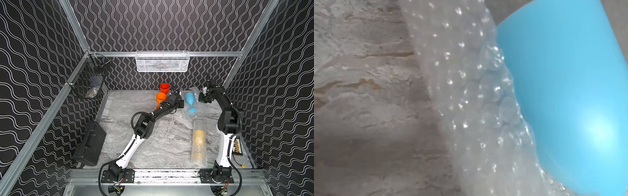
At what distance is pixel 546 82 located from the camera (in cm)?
10.4

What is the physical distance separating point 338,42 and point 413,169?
76 mm

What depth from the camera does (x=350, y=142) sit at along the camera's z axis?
131mm

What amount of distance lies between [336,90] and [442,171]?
0.214ft

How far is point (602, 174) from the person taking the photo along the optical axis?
9.9cm

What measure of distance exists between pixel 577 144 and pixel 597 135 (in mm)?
10

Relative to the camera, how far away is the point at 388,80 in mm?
151

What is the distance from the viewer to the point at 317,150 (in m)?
0.126

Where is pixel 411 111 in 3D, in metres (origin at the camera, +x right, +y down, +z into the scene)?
(-0.032, 0.008, 0.148)

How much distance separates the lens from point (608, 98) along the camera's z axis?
101 mm

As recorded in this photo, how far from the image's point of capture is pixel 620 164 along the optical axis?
0.326ft

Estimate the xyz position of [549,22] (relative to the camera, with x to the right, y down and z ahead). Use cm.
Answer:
(3.6, -3.2, 10.4)

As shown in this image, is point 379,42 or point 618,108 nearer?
point 618,108

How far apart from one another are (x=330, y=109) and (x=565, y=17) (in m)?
0.121

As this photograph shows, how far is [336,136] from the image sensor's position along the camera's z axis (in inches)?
5.15

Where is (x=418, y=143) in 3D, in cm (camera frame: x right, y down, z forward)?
(-2.7, 2.4, 14.1)

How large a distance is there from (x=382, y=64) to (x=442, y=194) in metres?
0.078

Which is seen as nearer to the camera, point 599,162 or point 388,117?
point 599,162

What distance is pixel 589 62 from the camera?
102 mm
